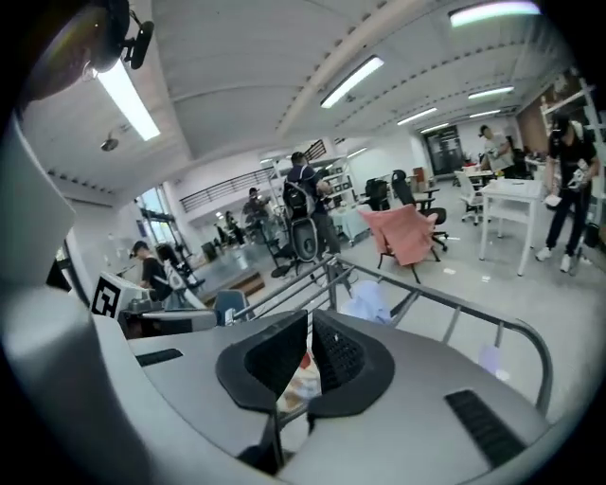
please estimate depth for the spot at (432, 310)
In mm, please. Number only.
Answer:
927
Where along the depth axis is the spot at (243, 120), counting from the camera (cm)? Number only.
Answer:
189.6
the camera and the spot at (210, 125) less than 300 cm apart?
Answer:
yes
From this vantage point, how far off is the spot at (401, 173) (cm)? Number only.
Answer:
172.5
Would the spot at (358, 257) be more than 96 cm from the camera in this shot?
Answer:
yes
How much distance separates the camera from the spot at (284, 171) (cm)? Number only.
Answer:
259.8
